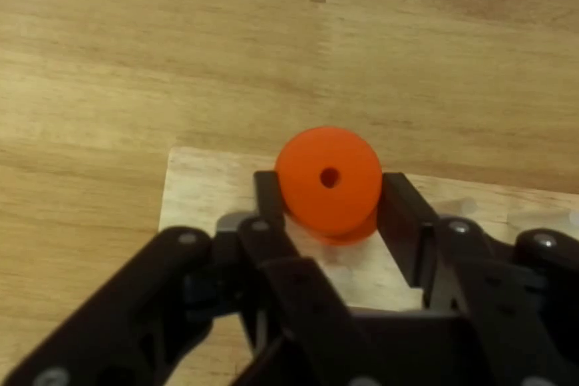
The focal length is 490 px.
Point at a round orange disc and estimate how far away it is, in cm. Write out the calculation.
Pixel: (328, 164)
Edges: (316, 128), (349, 243)
Size in the image = √((349 − 316)² + (243 − 128)²) = 120 px
True size ≈ 4.1 cm
Distance from the camera = focal length × true size / size in the image = 490 × 4.1 / 120 = 16.7 cm
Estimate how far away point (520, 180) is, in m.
0.212
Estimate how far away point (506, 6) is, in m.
0.226
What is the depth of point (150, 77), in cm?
20.7
